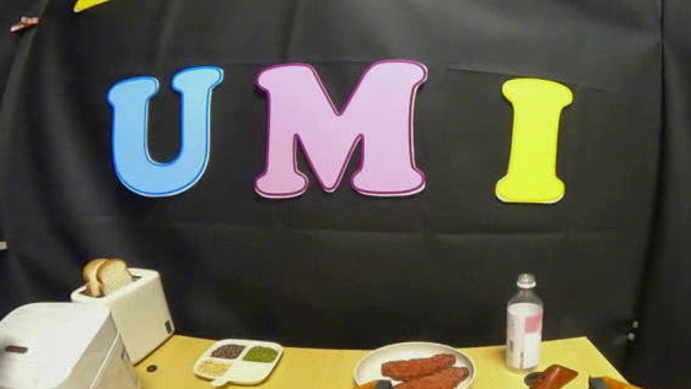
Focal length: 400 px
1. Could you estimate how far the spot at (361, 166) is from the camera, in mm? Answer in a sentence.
It's roughly 797 mm from the lens.
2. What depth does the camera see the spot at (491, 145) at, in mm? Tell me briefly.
Looks like 774 mm.
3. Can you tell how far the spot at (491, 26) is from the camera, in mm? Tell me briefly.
756 mm.
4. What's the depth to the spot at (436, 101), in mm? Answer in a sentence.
It's about 774 mm away.
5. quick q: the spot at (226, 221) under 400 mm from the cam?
No.
